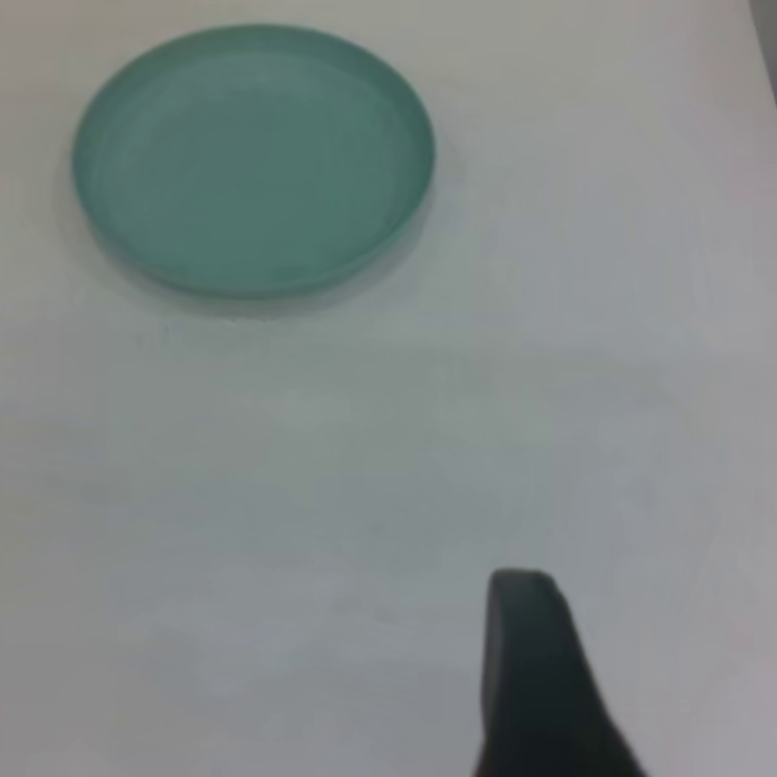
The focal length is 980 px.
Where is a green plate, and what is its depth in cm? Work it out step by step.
Location: (253, 159)
Edges: (72, 162), (434, 162)
Span in the image = 434 − 72 = 362 px
Physical span ≈ 20.6 cm
Depth = focal length × physical span / span in the image = 980 × 20.6 / 362 = 55.8 cm
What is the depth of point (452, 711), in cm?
42.1
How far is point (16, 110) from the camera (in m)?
0.599
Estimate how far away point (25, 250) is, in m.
0.546
